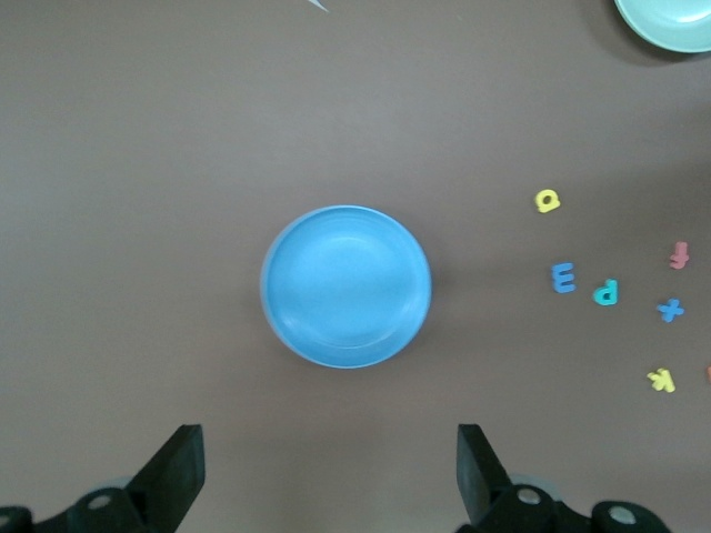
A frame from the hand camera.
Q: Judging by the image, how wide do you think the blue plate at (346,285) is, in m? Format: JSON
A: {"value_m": 0.200}
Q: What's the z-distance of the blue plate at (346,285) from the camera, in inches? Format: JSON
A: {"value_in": 20.6}
